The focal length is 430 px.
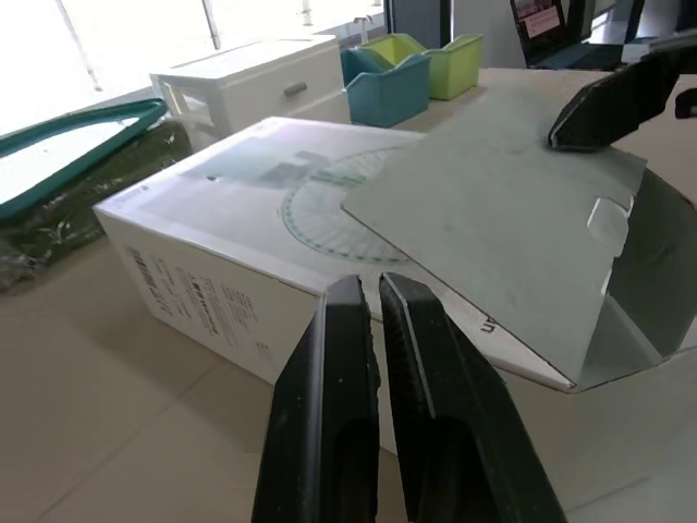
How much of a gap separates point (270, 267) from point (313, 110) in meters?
0.344

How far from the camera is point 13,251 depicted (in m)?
0.313

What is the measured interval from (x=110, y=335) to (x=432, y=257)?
0.239 m

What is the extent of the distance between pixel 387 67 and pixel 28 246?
17.81 inches

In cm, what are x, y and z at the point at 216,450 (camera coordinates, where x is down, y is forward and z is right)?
(8.9, 19.8, -6.3)

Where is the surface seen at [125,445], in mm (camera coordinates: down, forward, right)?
(91, 206, -110)

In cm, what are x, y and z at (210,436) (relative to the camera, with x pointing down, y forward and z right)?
(8.5, 20.4, -6.7)

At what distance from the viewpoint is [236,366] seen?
23.8 cm

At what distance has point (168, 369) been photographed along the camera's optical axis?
0.242 m

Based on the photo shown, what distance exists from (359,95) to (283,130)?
226 millimetres

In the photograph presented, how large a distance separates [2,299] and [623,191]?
0.412 metres

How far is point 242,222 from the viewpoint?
0.657 ft

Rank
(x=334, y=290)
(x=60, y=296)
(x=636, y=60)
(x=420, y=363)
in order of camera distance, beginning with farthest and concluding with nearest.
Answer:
1. (x=60, y=296)
2. (x=636, y=60)
3. (x=334, y=290)
4. (x=420, y=363)

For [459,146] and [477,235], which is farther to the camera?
[459,146]

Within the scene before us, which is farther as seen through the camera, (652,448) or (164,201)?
(164,201)

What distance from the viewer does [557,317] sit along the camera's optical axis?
11.7 cm

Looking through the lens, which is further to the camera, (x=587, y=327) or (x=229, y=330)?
(x=229, y=330)

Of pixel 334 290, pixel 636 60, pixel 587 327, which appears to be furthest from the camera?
pixel 636 60

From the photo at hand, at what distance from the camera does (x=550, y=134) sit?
181 mm

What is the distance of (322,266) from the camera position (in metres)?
0.164

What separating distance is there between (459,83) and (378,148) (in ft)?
1.241

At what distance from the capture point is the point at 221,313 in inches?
8.32

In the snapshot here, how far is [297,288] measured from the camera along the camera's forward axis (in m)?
0.159
